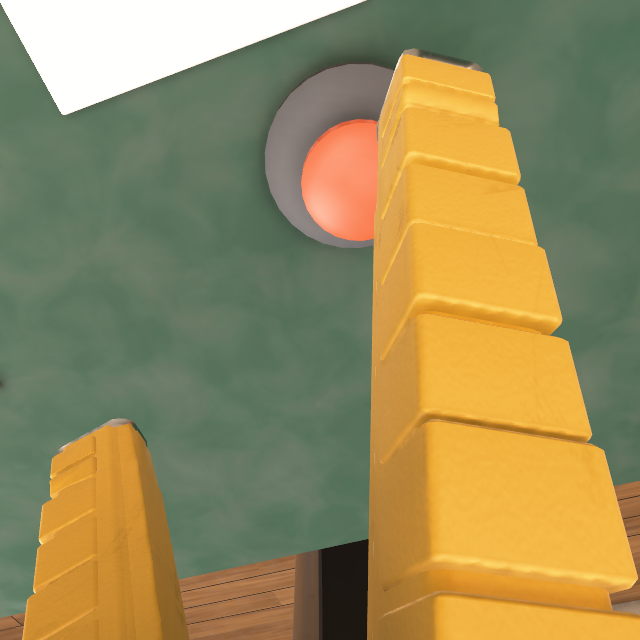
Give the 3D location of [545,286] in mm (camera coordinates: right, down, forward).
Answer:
(25, -4, 59)

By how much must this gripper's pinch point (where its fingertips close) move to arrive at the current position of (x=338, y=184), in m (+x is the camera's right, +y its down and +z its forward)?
(0.002, -0.073, 0.082)

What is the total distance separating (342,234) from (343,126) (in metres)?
0.047

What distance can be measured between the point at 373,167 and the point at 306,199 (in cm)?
3.2

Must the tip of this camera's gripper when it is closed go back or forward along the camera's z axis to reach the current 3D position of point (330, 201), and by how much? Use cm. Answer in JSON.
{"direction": "forward", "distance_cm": 8.6}

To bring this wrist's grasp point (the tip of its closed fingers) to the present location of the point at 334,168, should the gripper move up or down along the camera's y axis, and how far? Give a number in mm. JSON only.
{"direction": "up", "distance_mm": 79}

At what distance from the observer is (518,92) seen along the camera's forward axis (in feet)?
0.829

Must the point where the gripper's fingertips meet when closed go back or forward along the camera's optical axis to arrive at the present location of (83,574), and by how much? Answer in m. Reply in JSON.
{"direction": "back", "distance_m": 0.042}

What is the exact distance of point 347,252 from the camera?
29.5 cm

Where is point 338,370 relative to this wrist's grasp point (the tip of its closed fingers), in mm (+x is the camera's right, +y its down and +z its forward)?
(6, 18, 197)

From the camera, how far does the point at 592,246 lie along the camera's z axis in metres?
0.295

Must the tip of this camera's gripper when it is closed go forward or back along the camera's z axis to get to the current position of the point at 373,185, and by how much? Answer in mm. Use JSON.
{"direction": "forward", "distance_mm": 83}

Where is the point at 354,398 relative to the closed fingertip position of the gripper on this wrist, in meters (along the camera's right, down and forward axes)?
(0.017, 0.038, 0.210)

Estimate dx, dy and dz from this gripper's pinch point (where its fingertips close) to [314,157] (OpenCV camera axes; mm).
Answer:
(-8, -83, 79)

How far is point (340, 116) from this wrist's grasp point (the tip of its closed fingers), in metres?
0.147

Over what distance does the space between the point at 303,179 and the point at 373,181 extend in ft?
0.099

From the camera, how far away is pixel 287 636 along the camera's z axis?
1.857 m

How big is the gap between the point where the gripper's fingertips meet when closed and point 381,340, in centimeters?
7.6

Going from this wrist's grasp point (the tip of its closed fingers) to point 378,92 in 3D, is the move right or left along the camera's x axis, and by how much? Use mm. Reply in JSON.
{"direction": "right", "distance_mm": 20}

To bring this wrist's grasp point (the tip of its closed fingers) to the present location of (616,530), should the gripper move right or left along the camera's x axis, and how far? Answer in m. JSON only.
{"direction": "right", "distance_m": 0.018}
